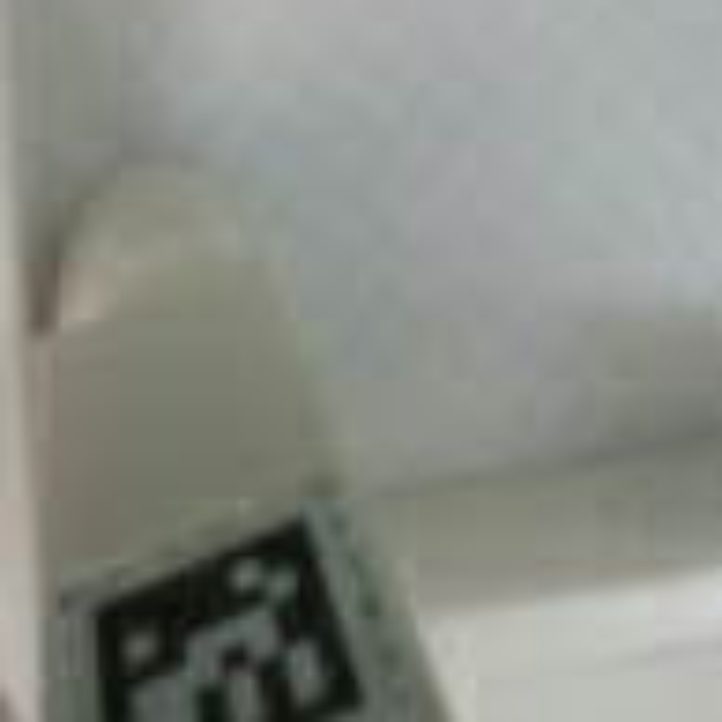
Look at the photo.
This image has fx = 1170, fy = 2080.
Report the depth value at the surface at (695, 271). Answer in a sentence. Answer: That's 0.199 m.
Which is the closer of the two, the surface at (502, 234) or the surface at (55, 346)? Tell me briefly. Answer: The surface at (55, 346), I think.
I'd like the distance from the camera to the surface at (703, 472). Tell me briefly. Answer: About 0.199 m.
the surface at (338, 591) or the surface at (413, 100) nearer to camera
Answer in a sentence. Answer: The nearer one is the surface at (338, 591).
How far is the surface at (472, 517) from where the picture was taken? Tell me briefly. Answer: About 0.190 m from the camera.
